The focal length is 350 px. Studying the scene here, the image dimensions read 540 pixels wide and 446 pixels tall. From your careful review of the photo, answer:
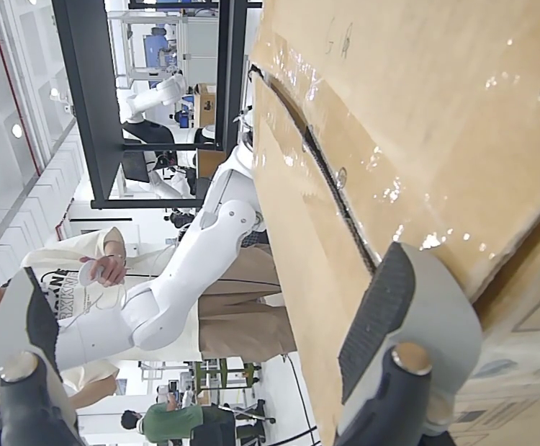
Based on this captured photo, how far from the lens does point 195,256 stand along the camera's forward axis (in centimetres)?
51.1

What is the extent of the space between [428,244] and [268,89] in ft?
0.690

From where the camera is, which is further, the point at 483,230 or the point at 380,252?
the point at 380,252

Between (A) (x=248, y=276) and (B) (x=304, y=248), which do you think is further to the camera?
(A) (x=248, y=276)

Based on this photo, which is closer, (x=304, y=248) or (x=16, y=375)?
(x=16, y=375)

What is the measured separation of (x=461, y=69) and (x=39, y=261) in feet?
3.744

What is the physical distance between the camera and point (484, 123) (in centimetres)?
8.0

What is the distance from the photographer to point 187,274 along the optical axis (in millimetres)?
524

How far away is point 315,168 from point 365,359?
4.74 inches

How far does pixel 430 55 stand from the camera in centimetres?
9.7

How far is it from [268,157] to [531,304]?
0.237m

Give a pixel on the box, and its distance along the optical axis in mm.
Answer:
(455, 68), 88 mm

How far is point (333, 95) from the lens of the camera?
161mm

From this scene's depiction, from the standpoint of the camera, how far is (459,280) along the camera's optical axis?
0.087 metres

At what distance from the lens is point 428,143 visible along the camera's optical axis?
98 millimetres

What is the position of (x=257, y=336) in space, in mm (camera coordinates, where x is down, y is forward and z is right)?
(347, 1030, -40)

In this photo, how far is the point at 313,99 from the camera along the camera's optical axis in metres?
0.185

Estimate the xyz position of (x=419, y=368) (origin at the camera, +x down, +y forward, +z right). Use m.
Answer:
(0.030, 0.073, 0.030)
